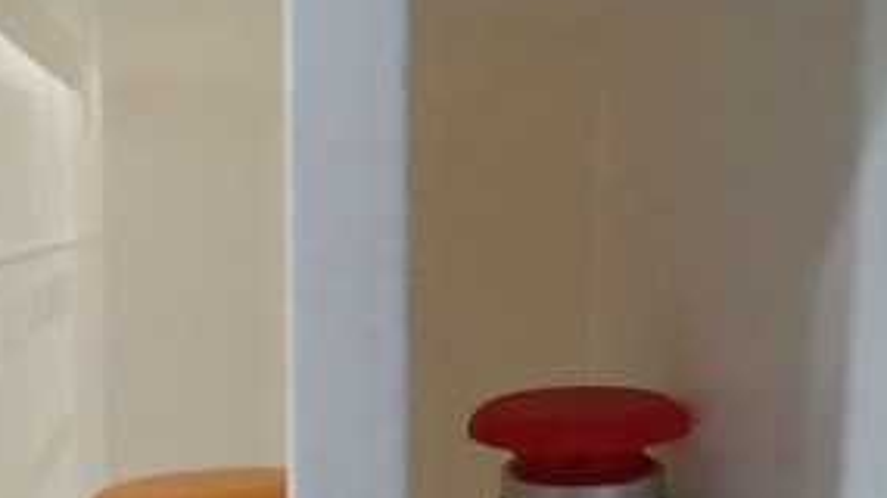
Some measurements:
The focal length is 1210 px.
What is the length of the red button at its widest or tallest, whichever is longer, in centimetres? 3.7
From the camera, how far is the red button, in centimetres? 20.4
